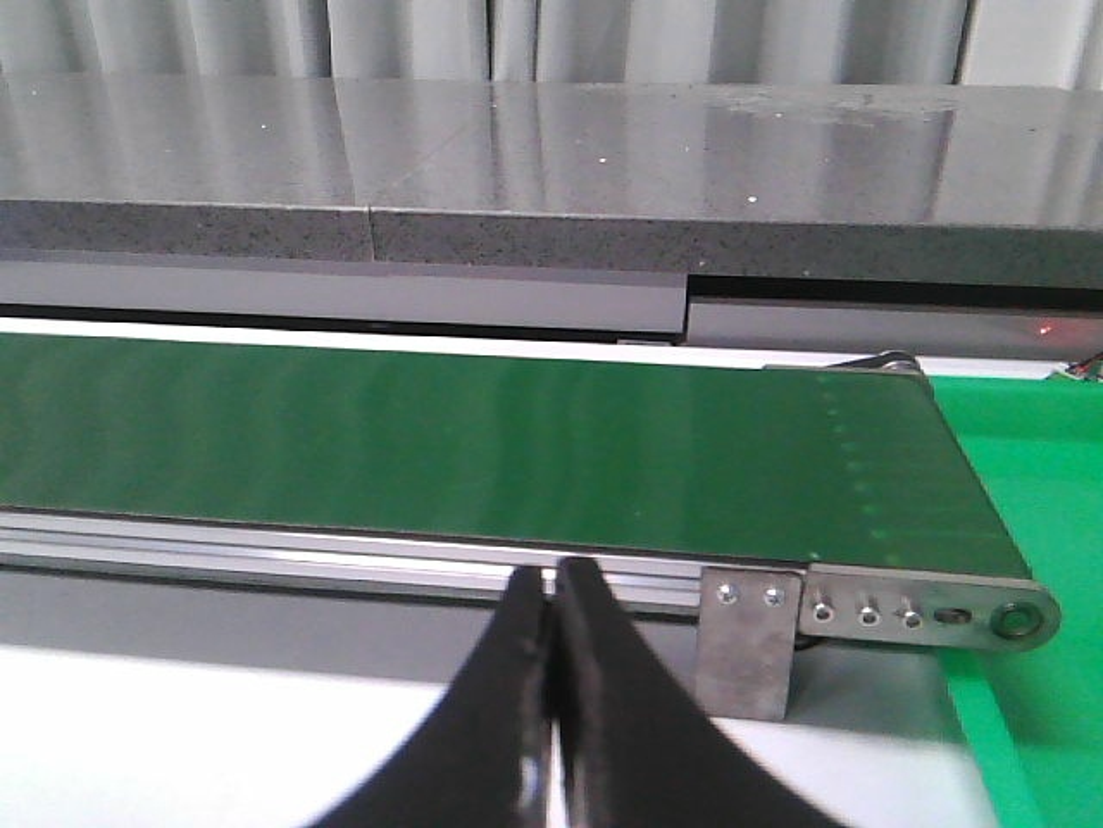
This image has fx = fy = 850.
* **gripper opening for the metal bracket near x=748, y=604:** 0.033 m.
